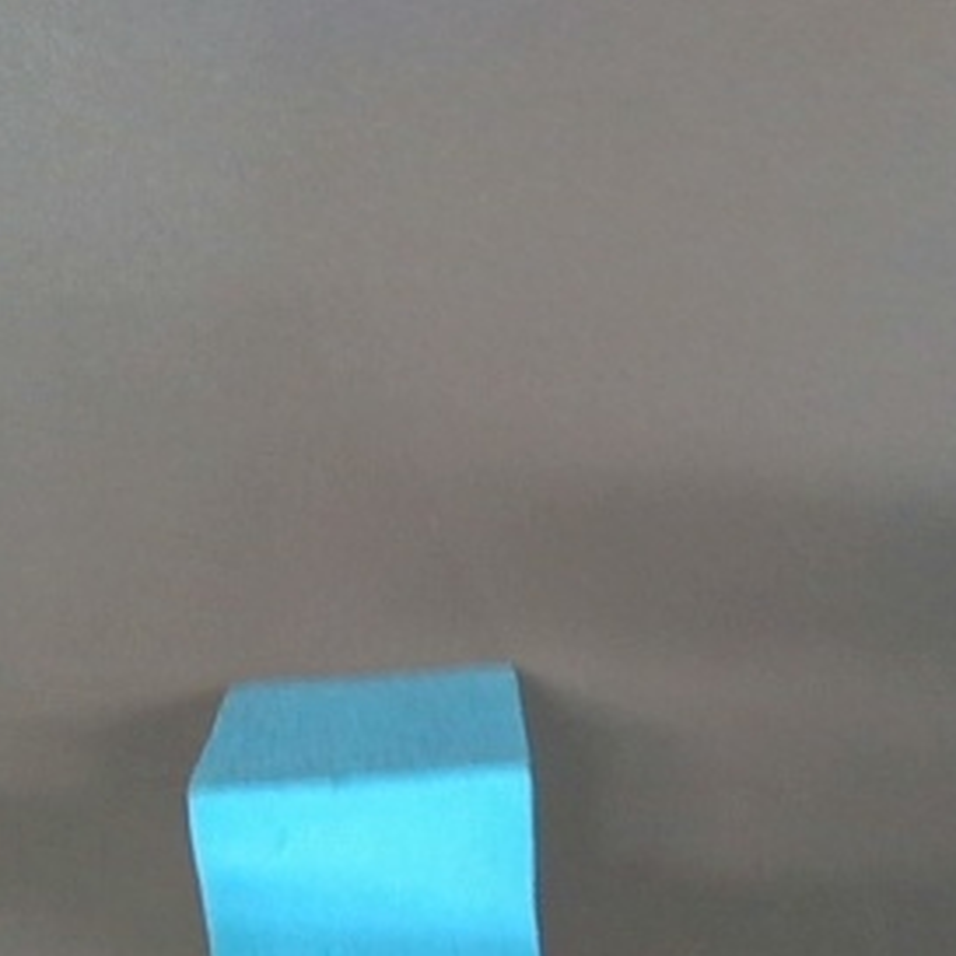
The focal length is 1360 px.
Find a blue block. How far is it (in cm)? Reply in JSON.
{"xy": [355, 803], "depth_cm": 22.4}
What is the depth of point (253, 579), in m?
0.27
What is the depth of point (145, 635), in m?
0.27
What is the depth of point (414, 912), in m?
0.23
